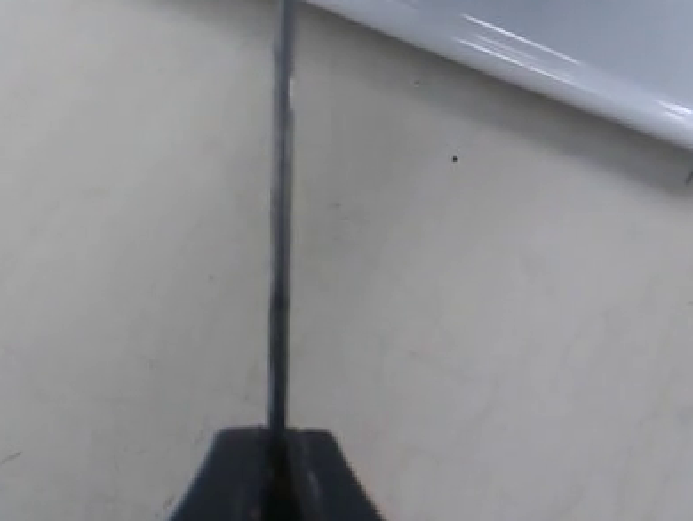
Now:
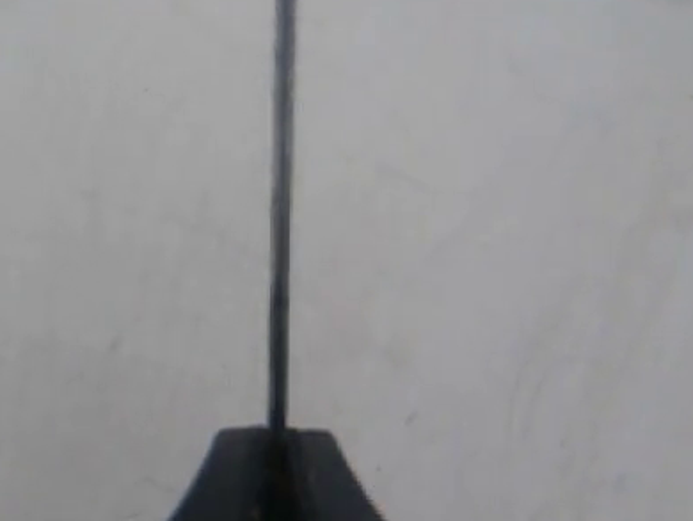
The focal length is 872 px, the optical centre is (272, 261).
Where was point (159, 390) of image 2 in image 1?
out of view
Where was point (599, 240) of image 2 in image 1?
[607, 427]
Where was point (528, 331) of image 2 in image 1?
[542, 508]
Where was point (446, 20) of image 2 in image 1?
[472, 225]
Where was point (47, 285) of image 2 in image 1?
[111, 444]
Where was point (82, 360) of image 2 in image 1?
[137, 514]
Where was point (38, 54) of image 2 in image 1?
[120, 241]
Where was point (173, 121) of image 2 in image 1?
[231, 302]
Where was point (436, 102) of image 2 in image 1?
[461, 295]
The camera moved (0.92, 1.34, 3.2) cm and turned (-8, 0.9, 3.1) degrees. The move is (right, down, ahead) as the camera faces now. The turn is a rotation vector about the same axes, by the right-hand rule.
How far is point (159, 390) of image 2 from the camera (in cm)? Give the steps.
In image 1: out of view, so can't triangulate
Estimated depth ~ 22.6 cm
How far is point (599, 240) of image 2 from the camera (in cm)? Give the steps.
In image 1: (607, 427)
Lens distortion: small
With the camera's turn undone = (607, 427) rotated by (8, -0.9, -3.1) degrees = (592, 285)
Shift in y = 285 - 240 = 45 px
Pixels from centre = 285 - 261 = 24 px
Depth = (focal length * move down - pixels from centre * move ahead) / shift = (872 * 1.34 - 24 * 3.2) / 45 = (1168.48 - 76.8) / 45 = 1091.68 / 45 = 24.3 cm
